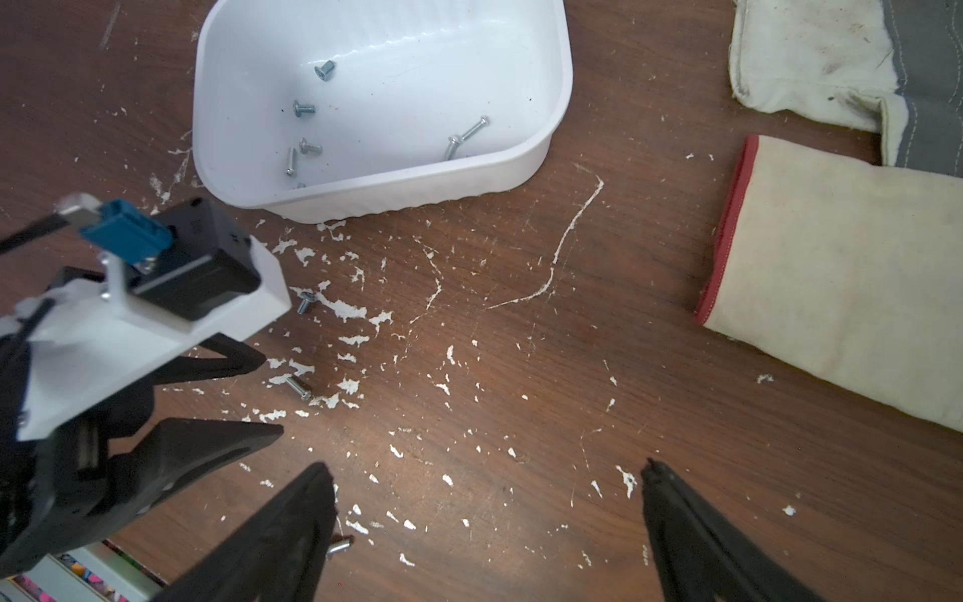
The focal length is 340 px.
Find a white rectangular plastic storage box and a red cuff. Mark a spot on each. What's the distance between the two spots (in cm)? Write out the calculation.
White rectangular plastic storage box: pixel (416, 194), depth ~ 22.9 cm
Red cuff: pixel (834, 291), depth ~ 20.0 cm
Gap across the image ~ 26.1 cm
Depth gap = 22.9 - 20.0 = 2.9 cm
Straight-line distance = sqrt(gap across the image**2 + depth gap**2) = sqrt(26.1**2 + 2.9**2) = 26.3 cm
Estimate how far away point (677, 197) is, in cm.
23.7
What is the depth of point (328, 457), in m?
0.243
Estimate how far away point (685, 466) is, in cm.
21.2
